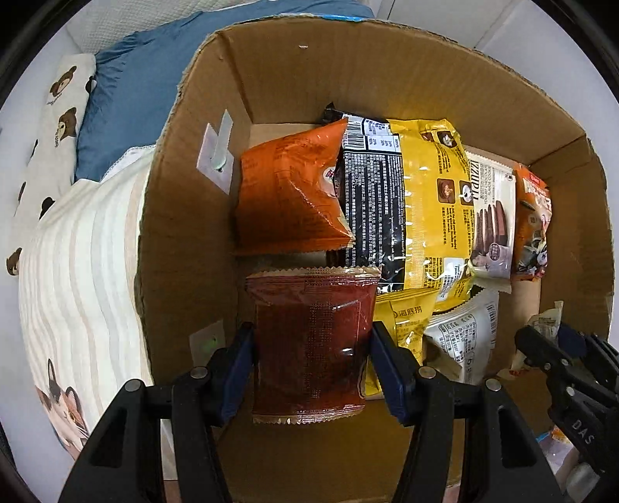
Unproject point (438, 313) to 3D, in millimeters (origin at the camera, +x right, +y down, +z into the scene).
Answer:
(92, 42, 151)

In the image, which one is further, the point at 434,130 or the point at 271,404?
the point at 434,130

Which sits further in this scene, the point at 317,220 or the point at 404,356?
the point at 317,220

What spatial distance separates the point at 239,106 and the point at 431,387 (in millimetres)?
199

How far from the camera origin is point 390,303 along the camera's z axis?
139 millimetres

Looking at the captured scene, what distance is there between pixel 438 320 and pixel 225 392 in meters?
0.146

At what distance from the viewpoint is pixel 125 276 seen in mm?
163

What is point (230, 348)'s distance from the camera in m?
0.089

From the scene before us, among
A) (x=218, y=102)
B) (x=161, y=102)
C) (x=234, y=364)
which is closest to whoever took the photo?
(x=234, y=364)

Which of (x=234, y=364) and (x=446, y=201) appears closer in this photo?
(x=234, y=364)

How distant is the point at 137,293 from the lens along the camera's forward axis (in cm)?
7.1

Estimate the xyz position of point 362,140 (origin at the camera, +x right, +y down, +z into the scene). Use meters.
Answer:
(0.036, -0.077, 0.152)

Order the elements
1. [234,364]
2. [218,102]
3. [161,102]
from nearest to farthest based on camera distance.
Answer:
1. [234,364]
2. [218,102]
3. [161,102]

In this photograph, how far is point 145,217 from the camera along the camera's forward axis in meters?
0.075

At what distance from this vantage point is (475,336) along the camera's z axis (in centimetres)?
14.4

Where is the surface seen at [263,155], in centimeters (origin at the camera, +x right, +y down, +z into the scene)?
(-2.9, -6.2, 14.4)

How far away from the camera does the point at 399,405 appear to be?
63 mm

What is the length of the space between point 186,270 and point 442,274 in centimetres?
14.9

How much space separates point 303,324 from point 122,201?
7.59 inches

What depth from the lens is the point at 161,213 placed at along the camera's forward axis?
0.085 metres

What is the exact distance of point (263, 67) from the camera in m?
0.129

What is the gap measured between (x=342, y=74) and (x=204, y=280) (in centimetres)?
16.1

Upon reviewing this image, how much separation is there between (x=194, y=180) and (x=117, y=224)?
12.2cm
